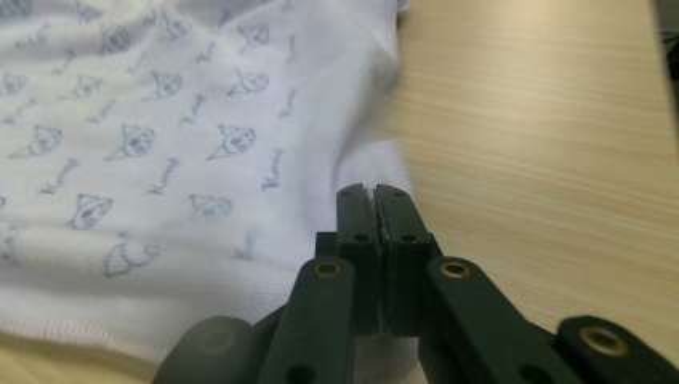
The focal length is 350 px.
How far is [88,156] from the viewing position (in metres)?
0.18

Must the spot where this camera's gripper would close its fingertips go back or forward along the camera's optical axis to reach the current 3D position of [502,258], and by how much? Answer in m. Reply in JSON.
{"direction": "forward", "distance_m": 0.031}

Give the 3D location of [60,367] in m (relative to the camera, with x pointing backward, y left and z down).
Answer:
(-0.121, 0.098, 0.062)

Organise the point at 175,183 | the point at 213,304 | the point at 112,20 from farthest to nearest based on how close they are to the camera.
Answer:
1. the point at 112,20
2. the point at 175,183
3. the point at 213,304

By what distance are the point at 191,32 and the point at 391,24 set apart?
126 millimetres

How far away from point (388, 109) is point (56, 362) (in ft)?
0.61

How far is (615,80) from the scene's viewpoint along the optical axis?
19.9cm

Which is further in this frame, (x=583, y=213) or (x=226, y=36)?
(x=226, y=36)

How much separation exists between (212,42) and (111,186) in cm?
10.6

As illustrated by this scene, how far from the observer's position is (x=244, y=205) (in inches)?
6.22

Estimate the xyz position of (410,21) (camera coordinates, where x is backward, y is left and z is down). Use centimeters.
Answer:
(-25.2, -5.2, -12.4)

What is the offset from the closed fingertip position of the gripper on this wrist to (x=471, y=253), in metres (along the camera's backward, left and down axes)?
(-0.033, -0.046, 0.019)

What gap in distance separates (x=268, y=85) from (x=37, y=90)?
0.15 metres

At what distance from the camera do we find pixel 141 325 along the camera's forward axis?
0.12 metres

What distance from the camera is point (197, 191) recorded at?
16.5 cm

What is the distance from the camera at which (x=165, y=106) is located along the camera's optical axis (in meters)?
0.20

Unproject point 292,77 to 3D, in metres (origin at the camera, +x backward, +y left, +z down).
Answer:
(-0.191, 0.026, -0.063)

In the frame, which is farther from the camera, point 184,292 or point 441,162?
point 441,162

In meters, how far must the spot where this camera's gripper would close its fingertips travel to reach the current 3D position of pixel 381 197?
0.01

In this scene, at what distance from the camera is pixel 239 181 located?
166 millimetres

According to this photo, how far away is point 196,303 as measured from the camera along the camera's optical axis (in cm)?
12.4

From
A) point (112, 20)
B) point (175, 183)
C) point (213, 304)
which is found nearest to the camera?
point (213, 304)

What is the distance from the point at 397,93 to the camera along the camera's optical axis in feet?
0.69

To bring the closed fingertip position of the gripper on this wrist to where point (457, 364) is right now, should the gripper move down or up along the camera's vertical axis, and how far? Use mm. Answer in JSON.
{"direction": "down", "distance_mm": 24}

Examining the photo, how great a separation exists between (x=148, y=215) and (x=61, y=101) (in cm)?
11.8

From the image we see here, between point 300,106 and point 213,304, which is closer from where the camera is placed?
point 213,304

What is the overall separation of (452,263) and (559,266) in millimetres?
96
